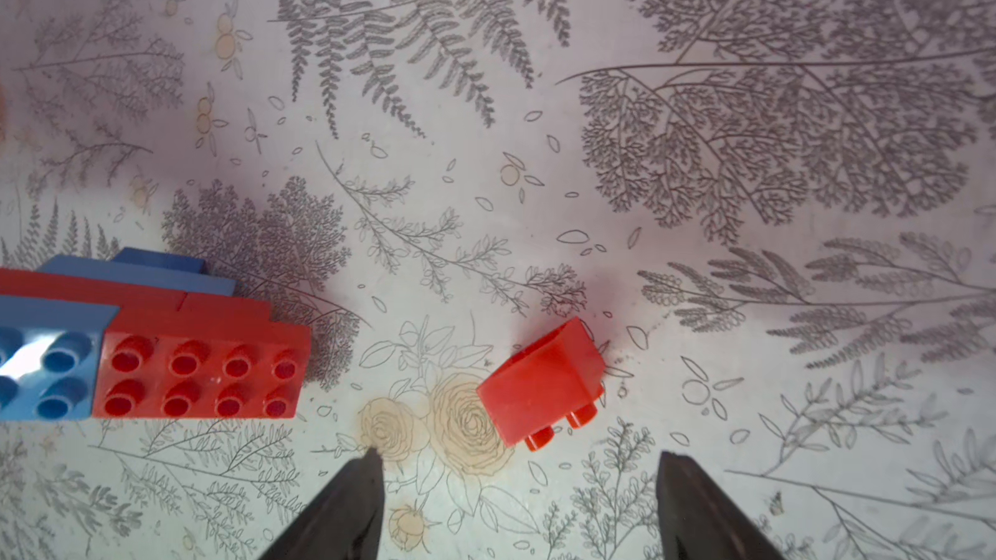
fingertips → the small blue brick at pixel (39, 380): 6in.
